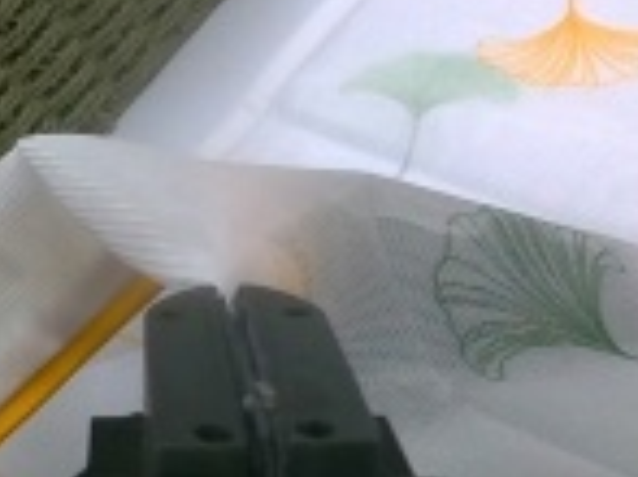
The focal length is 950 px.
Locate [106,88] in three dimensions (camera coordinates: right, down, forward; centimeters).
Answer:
(-7.9, -5.5, 34.6)

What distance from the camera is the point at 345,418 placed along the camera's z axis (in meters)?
0.084

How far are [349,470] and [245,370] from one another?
1.8cm

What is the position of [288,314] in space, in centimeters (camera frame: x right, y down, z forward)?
(-0.4, 0.9, 10.8)

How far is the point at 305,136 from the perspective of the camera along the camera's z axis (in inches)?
12.48

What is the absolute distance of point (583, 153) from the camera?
28.1cm

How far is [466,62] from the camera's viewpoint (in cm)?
31.7

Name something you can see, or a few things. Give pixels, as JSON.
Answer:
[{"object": "white mesh bag", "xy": [635, 444]}]

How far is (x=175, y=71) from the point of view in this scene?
0.361 metres

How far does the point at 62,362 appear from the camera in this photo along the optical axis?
168mm

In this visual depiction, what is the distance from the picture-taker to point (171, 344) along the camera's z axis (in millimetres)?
98

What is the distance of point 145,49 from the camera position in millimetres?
355

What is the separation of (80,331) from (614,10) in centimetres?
21.3

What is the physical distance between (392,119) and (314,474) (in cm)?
23.9

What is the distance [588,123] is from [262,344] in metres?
0.212
